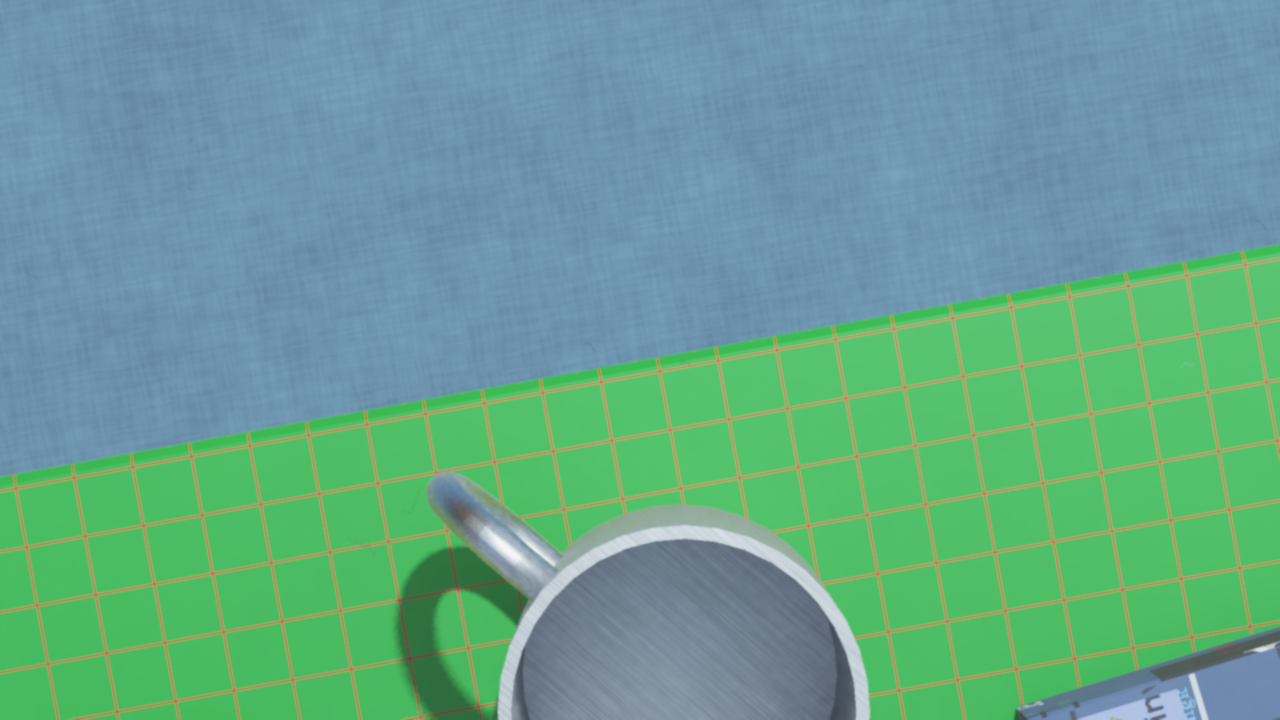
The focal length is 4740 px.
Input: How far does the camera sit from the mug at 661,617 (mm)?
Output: 1200 mm
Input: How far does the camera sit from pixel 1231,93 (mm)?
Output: 2121 mm
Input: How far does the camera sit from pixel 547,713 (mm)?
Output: 1200 mm
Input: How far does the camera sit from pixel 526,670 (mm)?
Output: 1200 mm
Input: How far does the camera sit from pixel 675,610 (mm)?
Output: 1200 mm
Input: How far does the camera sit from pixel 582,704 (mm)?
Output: 1200 mm
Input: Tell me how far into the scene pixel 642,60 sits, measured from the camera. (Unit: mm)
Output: 2121 mm
